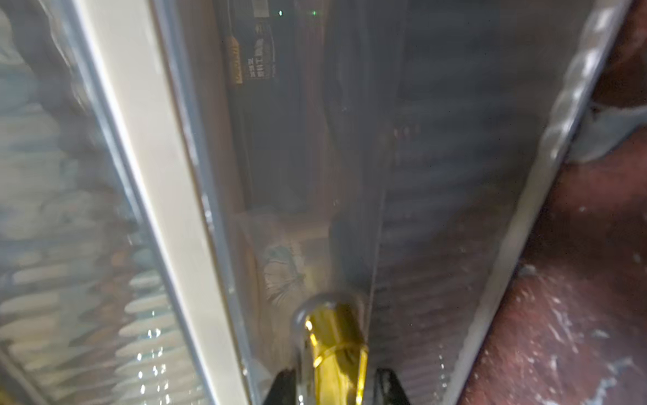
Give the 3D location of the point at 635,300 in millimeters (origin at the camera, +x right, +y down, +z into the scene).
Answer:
(64, 19, 76)

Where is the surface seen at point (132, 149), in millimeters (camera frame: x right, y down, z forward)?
(-31, -8, 61)

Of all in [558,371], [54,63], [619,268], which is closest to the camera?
[54,63]

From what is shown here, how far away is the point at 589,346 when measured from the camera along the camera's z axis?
0.090 meters

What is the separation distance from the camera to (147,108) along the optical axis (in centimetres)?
5.8

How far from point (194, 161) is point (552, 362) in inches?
4.12

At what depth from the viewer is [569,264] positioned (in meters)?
0.091

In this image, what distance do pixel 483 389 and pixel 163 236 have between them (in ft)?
0.418

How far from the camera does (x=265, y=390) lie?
0.344 ft

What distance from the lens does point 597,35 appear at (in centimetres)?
6.6

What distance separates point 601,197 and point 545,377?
2.15 inches

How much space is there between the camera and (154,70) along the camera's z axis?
0.054m

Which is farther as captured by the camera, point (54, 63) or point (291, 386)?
point (291, 386)

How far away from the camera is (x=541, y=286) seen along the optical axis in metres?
0.102

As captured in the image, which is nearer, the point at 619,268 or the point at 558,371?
the point at 619,268

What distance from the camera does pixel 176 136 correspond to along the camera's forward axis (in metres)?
0.061

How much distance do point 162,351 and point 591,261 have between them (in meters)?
0.102

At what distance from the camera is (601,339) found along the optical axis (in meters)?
0.086

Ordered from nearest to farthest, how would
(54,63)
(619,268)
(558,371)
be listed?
(54,63)
(619,268)
(558,371)

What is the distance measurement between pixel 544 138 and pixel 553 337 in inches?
2.09

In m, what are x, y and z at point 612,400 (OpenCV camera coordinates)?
(0.066, 0.042, 0.086)

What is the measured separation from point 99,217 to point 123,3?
0.120ft

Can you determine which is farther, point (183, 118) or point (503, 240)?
point (503, 240)
